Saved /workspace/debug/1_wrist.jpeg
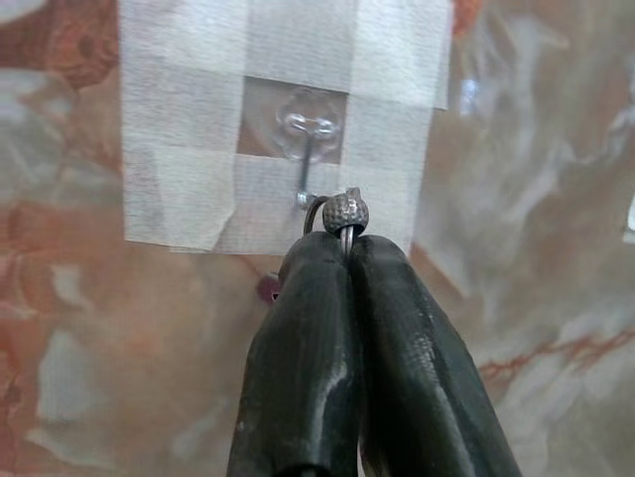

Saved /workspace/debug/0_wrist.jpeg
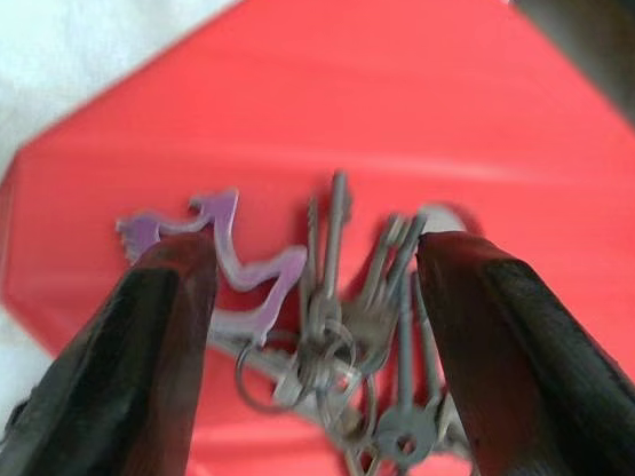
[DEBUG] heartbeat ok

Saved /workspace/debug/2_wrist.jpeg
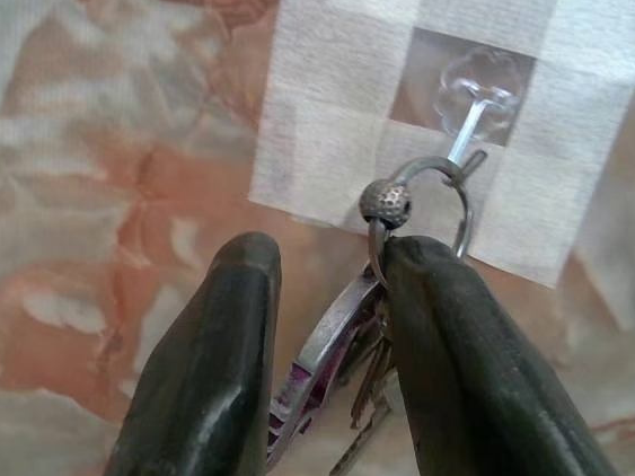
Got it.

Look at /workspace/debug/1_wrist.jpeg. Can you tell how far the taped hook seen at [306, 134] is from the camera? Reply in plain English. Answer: Seen from the camera, the taped hook seen at [306, 134] lies at a depth of 5 inches.
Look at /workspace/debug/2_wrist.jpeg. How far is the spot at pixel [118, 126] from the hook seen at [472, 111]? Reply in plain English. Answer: The vector from the spot at pixel [118, 126] to the hook seen at [472, 111] has a length of 4 inches.
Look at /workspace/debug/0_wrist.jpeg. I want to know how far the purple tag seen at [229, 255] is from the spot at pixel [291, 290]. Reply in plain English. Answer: The distance from the purple tag seen at [229, 255] to the spot at pixel [291, 290] is 1 inch.
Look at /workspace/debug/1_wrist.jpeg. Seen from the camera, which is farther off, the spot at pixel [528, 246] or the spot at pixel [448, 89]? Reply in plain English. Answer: As for the spot at pixel [528, 246] and the spot at pixel [448, 89], the farther away is the spot at pixel [528, 246].
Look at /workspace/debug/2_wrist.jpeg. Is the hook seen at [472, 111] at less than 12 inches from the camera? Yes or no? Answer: yes
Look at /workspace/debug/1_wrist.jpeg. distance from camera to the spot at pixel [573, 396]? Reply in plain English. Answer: The spot at pixel [573, 396] sits 9 inches from the camera.
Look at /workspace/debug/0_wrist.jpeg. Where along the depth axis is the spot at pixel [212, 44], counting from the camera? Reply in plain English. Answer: Relative to the camera, the spot at pixel [212, 44] sits at a depth of 7 inches.
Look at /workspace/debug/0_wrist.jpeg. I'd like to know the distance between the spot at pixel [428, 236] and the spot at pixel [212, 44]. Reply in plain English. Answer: Measured point to point, the spot at pixel [428, 236] and the spot at pixel [212, 44] are 5 inches apart.
